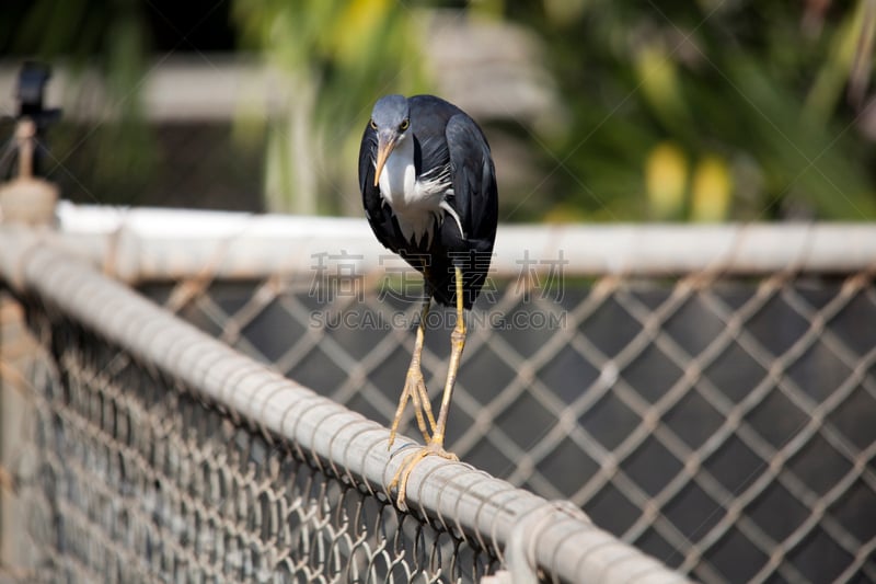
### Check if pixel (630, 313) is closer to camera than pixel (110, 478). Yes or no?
No.

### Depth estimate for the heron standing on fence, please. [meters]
1.6m.

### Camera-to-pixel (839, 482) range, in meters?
2.1m.

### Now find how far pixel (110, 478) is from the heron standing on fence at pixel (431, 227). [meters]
0.4m.

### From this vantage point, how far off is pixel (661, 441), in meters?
2.1m.

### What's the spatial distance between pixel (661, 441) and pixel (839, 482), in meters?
0.2m.

